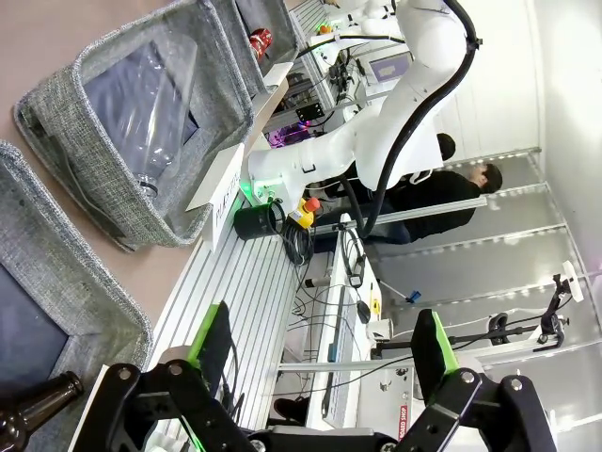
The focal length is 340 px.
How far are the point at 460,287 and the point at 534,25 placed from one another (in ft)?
8.300

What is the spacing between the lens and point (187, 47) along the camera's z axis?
1.416 feet

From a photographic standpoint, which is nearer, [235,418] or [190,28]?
[190,28]

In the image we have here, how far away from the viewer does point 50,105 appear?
0.219m

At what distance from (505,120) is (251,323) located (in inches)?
129.85

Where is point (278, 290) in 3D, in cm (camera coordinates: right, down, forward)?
(-6.5, 17.3, 98.1)

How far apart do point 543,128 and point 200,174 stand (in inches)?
143.81

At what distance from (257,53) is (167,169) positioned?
1.191 ft

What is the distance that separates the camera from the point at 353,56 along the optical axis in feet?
7.953

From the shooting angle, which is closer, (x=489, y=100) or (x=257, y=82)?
(x=257, y=82)

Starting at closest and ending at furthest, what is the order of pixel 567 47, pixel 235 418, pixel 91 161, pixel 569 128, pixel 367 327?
pixel 91 161
pixel 235 418
pixel 367 327
pixel 567 47
pixel 569 128

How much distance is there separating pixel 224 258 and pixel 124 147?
0.438 m

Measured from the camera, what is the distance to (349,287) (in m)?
1.173

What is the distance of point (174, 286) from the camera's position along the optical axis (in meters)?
0.424

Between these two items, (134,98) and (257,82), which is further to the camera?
(257,82)

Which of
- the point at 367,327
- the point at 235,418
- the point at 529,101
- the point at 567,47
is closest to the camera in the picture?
the point at 235,418

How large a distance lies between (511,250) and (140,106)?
3.290 metres

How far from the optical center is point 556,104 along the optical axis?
2381 millimetres

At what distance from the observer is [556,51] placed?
6.793 feet

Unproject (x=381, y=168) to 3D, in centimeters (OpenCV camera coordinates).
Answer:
(18.6, -14.5, 76.6)

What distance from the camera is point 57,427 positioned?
0.703 feet

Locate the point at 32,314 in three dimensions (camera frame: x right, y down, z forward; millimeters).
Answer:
(-246, 76, 237)

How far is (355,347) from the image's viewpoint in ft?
3.698
